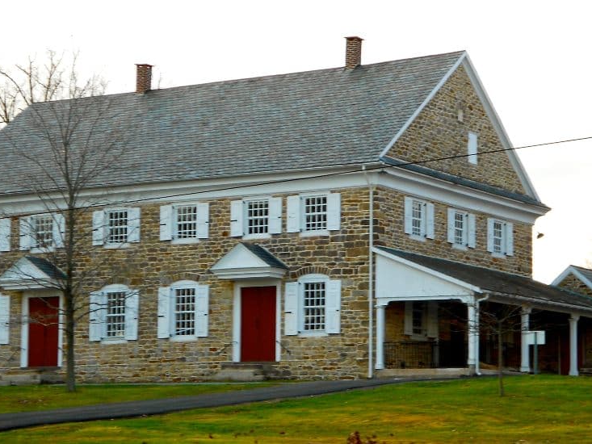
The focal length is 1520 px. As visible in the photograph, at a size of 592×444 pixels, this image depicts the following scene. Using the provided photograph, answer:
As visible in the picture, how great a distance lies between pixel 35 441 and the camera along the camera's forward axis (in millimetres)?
25320

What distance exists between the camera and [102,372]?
44.0 meters

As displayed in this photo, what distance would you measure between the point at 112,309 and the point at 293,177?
24.1 ft

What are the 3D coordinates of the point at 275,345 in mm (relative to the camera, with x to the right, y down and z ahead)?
(-563, 3304, 40655)

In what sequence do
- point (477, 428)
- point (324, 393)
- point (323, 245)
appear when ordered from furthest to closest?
point (323, 245)
point (324, 393)
point (477, 428)

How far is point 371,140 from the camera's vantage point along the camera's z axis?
40.4m

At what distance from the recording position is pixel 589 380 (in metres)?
34.4

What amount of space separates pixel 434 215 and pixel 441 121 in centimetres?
275

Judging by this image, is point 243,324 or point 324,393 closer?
point 324,393

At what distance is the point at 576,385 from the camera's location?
32.8 metres

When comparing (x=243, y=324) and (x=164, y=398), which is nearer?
(x=164, y=398)

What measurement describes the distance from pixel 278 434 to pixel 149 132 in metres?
22.0

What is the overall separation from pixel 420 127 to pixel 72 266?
407 inches

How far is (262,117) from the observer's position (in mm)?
44592

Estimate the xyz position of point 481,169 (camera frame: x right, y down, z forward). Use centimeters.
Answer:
(548, -156, 4473)

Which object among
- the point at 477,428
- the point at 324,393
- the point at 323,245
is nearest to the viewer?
the point at 477,428

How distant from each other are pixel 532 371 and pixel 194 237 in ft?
34.9

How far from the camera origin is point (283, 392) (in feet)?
112

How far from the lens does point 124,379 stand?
43.5m

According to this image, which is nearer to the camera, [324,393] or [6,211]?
[324,393]

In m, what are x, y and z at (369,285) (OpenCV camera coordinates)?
(1.89, 1.63, 39.07)

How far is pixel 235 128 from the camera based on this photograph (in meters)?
44.6

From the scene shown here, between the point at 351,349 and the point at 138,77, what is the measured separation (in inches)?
592
